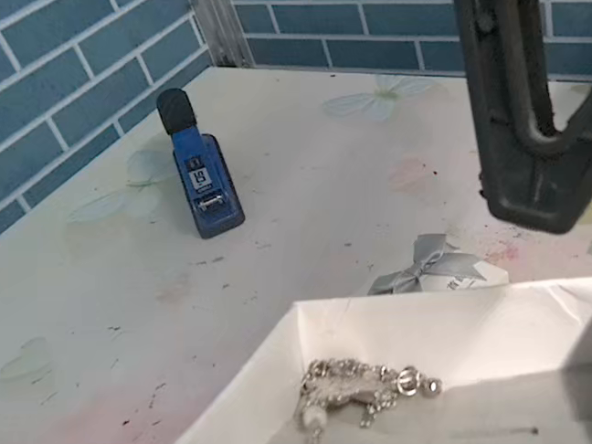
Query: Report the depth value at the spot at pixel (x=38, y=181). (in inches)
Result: 26 in from the camera.
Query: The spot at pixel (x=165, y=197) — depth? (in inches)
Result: Around 23 in.
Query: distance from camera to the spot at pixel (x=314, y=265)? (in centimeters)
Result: Its depth is about 45 cm.
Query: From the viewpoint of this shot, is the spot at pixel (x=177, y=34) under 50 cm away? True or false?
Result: False
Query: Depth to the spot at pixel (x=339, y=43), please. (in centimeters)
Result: Maybe 74 cm.
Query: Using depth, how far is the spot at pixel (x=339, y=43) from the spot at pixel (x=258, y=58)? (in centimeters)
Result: The distance is about 12 cm.
